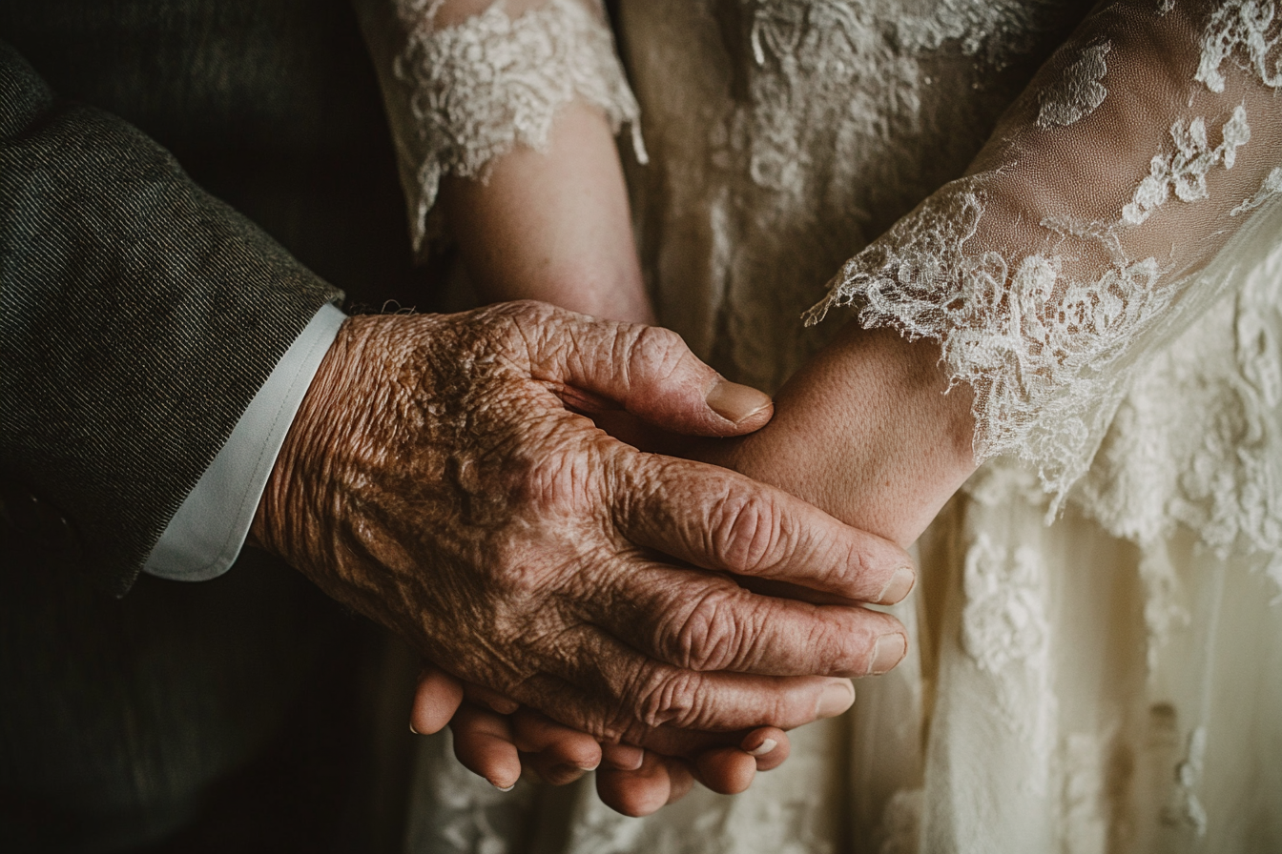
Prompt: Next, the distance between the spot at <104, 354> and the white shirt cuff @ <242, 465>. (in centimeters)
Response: 4.6

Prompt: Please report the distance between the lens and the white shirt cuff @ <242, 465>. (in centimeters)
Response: 25.8

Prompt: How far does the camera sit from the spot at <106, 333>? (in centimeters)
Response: 24.5

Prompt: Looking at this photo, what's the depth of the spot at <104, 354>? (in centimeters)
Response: 24.5

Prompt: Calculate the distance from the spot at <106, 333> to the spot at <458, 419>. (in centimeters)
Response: 9.8

